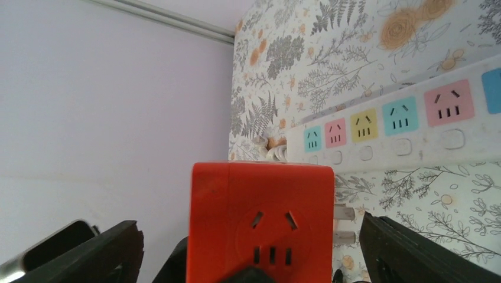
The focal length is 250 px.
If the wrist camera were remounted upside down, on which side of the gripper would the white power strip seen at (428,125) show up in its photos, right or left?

left

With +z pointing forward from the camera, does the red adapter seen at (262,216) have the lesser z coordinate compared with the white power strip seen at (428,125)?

yes

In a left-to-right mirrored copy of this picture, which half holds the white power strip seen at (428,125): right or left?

left

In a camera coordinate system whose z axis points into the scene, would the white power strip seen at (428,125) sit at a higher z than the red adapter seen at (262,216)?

yes

